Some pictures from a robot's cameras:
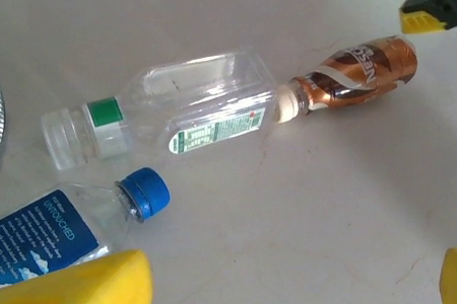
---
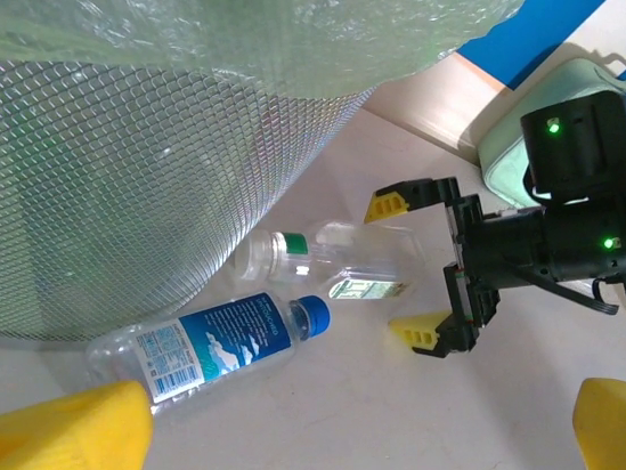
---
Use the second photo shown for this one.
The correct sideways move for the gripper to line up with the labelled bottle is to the left.
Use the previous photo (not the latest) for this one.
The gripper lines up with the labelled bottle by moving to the right.
